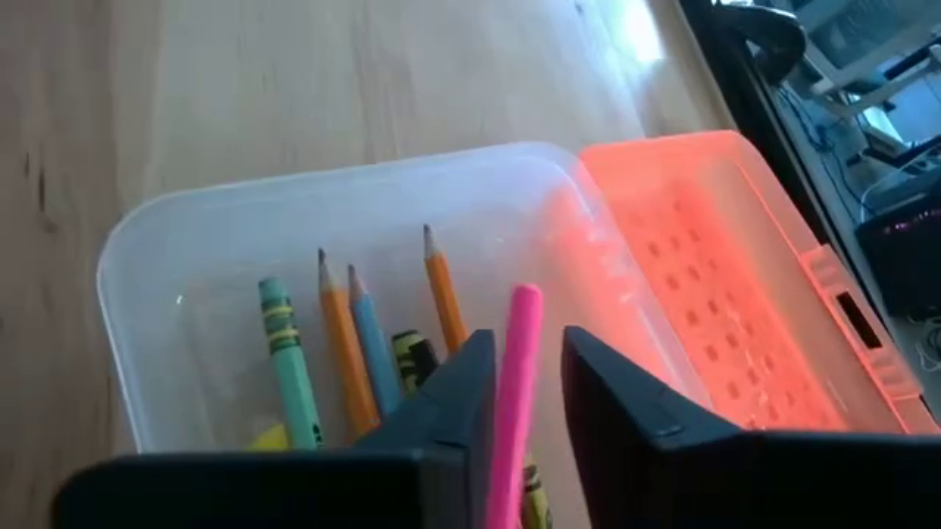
In this image, the open supply box at 178,241 sits on the gripper's left.
The along-axis distance from the fingertips to the open supply box at 178,241 works out to 27 mm.
In the camera picture, the vertical way to aim at the open supply box at 178,241 is up.
